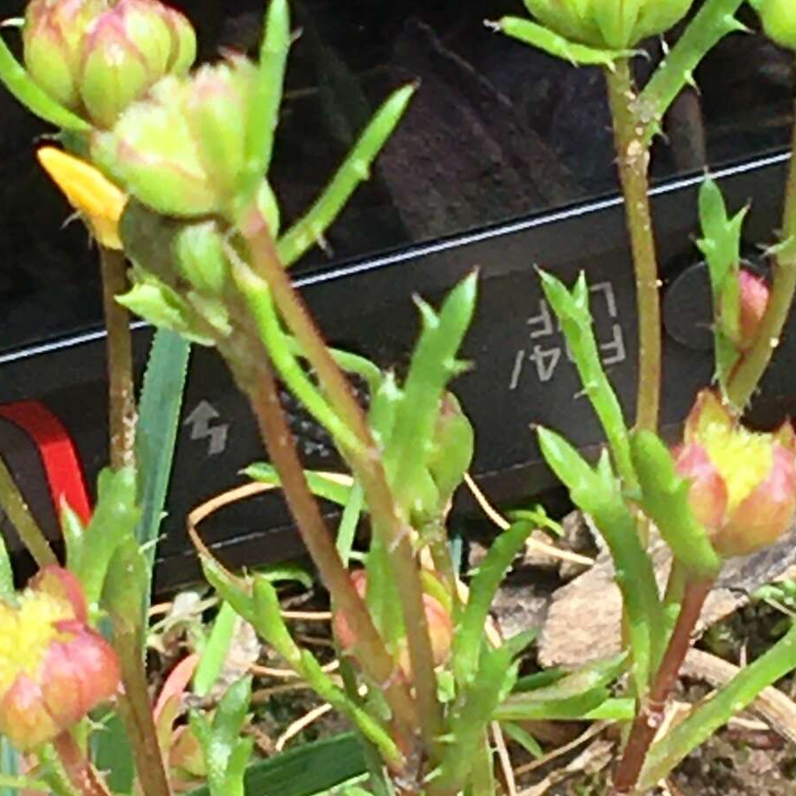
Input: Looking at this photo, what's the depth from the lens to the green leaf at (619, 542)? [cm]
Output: Roughly 12 cm
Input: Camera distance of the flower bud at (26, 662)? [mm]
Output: Roughly 114 mm
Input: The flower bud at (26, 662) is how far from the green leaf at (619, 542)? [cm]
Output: Roughly 3 cm
